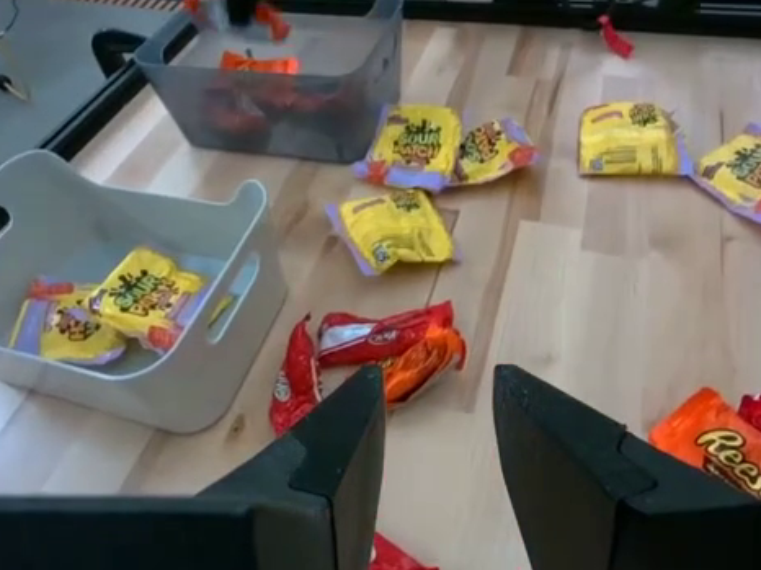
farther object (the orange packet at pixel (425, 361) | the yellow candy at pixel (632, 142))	The yellow candy
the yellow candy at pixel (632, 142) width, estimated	7.4 cm
